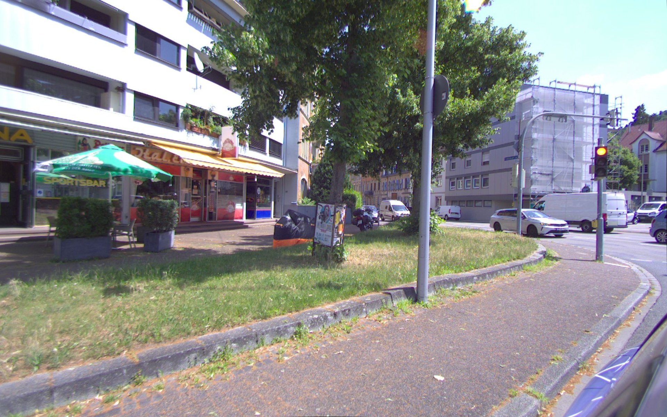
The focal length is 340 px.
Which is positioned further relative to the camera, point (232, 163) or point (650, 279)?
point (232, 163)

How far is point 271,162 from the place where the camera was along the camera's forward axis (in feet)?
75.4

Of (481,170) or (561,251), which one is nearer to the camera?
(561,251)

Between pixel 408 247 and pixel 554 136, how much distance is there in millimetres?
34692

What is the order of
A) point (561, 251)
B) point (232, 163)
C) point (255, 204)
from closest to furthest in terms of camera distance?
point (561, 251)
point (232, 163)
point (255, 204)

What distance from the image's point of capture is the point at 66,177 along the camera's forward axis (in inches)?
469

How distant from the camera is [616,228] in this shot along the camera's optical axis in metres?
22.5

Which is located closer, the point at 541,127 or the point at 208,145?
the point at 208,145

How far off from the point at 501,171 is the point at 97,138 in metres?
39.3

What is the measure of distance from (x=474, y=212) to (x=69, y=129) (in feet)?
142

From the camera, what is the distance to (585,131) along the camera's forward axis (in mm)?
37617

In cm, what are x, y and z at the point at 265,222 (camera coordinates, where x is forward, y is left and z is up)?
(2064, 381, -106)

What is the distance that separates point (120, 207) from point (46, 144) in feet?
10.3

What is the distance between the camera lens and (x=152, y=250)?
9136 mm

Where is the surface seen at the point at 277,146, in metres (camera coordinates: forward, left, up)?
(24.32, 3.67, 3.96)

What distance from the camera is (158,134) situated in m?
14.8

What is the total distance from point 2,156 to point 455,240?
1481 cm

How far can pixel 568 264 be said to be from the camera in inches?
327

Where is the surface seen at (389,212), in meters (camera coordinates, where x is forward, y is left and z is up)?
(36.51, -6.46, -0.79)

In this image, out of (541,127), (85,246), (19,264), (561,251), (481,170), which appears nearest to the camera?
(19,264)

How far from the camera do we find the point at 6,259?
292 inches

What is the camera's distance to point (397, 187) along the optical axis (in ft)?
224

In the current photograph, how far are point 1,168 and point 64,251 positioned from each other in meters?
9.11
